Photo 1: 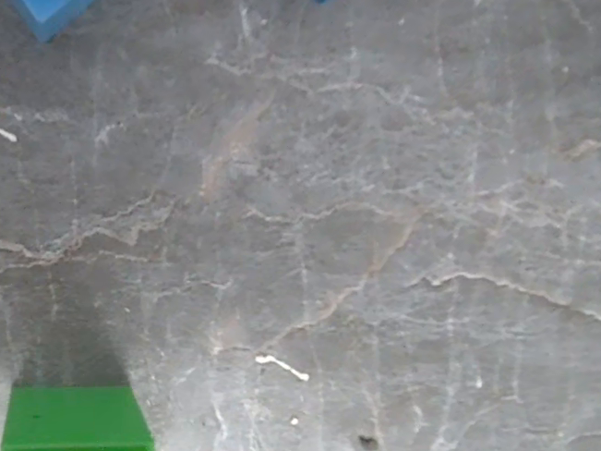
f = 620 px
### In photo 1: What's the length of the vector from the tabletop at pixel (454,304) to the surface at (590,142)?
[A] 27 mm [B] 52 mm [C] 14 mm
[B]

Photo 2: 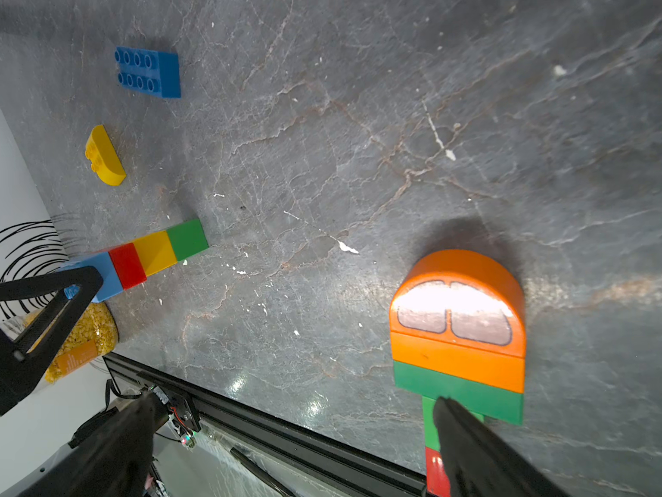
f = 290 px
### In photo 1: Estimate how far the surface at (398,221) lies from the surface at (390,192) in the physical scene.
7 mm

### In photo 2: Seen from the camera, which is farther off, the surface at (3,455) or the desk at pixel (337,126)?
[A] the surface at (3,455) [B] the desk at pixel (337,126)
[A]

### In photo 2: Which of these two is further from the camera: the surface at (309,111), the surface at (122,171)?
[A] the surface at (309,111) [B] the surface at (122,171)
[B]

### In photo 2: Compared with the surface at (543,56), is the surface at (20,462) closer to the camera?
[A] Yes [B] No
[B]

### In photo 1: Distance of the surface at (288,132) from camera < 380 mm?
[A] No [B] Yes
[B]

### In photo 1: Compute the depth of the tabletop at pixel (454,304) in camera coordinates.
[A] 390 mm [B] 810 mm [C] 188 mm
[C]

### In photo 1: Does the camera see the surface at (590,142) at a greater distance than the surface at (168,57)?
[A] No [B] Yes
[B]

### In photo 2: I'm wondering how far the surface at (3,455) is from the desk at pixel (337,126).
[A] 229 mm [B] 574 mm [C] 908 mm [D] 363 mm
[C]

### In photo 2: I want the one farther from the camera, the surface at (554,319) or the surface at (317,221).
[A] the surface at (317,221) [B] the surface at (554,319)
[A]

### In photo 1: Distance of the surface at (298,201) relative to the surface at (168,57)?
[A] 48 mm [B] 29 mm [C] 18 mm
[A]

